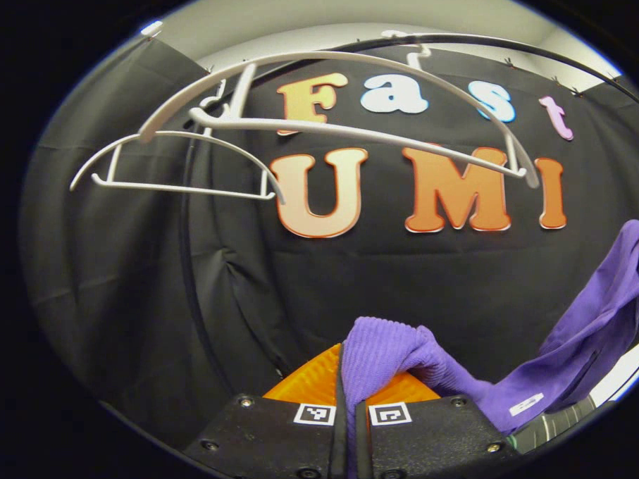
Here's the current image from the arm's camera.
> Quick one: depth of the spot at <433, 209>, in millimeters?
589
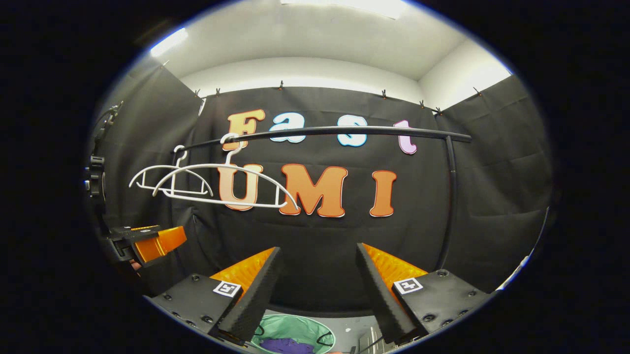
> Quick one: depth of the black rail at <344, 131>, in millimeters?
290
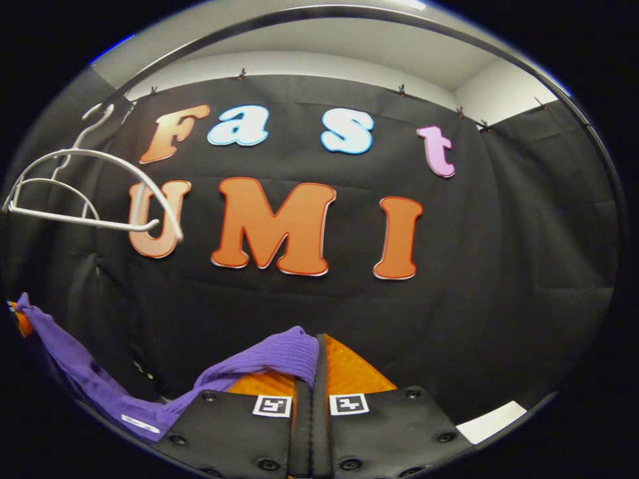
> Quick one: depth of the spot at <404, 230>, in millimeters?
708
